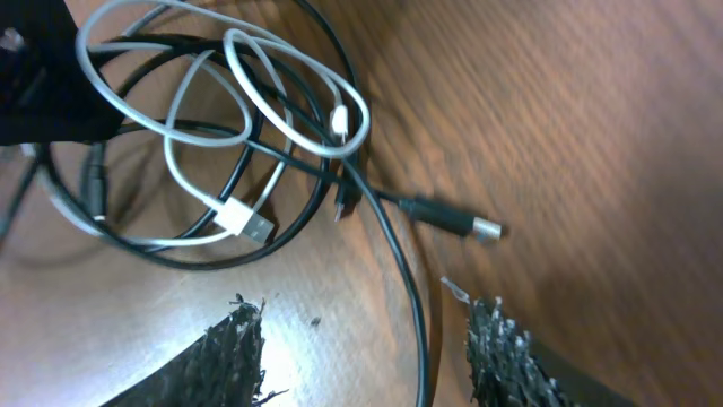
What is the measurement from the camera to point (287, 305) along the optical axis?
0.174 metres

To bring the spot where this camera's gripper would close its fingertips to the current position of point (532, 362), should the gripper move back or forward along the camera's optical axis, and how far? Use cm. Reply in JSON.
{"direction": "back", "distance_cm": 2.8}

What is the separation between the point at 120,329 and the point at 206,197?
0.266ft

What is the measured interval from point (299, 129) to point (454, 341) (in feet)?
0.418

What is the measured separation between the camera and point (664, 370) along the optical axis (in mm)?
147

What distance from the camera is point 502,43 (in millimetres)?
188

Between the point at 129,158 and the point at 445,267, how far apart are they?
0.180 m

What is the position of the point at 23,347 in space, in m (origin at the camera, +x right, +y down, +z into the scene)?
(-0.173, 0.075, 0.188)

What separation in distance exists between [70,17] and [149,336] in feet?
0.463

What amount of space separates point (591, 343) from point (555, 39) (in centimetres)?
14.5

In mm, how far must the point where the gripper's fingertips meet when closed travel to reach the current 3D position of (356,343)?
77

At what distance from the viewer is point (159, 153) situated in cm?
20.2

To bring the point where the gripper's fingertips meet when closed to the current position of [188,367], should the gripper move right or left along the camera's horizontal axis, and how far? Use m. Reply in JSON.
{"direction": "left", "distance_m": 0.029}

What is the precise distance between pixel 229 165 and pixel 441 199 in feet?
0.363

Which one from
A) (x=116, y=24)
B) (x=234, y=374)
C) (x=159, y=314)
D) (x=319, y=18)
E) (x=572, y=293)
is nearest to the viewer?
(x=234, y=374)

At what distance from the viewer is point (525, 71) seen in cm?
18.3

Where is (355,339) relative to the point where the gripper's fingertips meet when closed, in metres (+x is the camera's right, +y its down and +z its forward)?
(-0.001, 0.028, 0.072)

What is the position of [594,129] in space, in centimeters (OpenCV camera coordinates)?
(11.2, -3.4, 17.2)

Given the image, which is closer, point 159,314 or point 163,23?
point 159,314

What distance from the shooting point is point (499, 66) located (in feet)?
0.608

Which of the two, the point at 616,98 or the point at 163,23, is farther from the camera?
the point at 163,23

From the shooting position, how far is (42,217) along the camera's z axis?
0.203 meters

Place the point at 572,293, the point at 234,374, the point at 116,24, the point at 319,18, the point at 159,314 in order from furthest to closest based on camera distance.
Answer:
the point at 116,24, the point at 319,18, the point at 159,314, the point at 572,293, the point at 234,374

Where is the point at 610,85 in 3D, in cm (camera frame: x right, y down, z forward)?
(12.2, -5.6, 17.5)

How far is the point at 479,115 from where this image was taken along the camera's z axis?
181mm

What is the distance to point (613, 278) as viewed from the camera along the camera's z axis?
157mm
